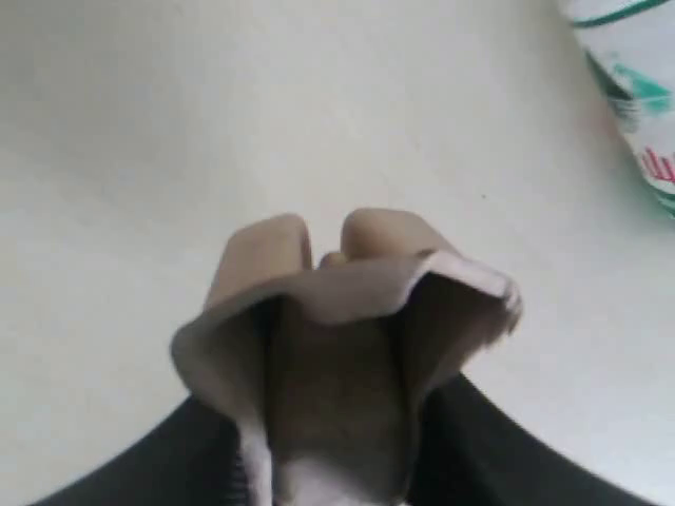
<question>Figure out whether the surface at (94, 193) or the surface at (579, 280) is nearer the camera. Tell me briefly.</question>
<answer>It's the surface at (94, 193).</answer>
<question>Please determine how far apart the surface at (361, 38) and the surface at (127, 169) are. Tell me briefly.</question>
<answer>Somewhere around 0.078 metres.</answer>
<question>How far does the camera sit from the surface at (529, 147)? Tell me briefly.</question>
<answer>Its depth is about 0.165 metres.</answer>
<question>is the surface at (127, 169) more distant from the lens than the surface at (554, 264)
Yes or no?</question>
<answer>no</answer>
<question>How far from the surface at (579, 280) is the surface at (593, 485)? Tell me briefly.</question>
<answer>I get 0.135 metres.</answer>
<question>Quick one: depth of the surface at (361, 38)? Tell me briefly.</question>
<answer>Roughly 0.148 metres.</answer>
